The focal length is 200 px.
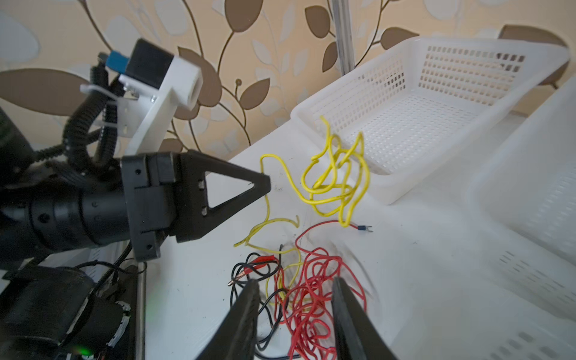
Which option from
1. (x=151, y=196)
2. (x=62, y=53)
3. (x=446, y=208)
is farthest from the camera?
(x=62, y=53)

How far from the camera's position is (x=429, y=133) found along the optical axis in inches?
15.34

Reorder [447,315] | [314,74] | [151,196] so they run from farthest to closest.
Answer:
[314,74] → [447,315] → [151,196]

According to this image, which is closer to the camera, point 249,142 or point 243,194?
point 243,194

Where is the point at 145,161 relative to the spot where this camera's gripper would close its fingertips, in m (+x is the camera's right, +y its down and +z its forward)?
(-0.093, -0.058, 0.032)

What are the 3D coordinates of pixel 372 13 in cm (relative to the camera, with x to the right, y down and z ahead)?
(20.1, -39.6, 52.9)

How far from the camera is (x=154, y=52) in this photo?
15.1 cm

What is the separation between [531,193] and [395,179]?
196 mm

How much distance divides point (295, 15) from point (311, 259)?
575 mm

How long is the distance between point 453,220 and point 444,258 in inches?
2.20

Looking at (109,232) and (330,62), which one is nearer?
(109,232)

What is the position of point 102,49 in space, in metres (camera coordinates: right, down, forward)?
(-0.375, -0.228, 0.392)

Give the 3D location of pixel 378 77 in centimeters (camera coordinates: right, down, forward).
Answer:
(18.6, -20.3, 45.2)

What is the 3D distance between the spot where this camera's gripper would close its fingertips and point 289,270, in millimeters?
228

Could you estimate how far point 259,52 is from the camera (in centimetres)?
54.1

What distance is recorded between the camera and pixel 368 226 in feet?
1.025

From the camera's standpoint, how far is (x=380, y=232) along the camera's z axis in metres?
0.302

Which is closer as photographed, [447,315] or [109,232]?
[109,232]

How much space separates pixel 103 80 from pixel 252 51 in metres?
0.453

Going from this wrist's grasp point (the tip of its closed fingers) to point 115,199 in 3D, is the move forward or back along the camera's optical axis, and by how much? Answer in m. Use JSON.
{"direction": "forward", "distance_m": 0.046}

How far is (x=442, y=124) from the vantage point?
39.4 centimetres

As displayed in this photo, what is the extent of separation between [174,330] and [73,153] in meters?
0.293

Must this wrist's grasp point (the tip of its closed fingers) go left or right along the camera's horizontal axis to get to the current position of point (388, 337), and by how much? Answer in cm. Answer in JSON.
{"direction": "right", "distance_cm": 10.4}

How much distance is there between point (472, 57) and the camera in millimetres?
375

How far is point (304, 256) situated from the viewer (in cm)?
31.3

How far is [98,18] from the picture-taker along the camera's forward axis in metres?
0.371
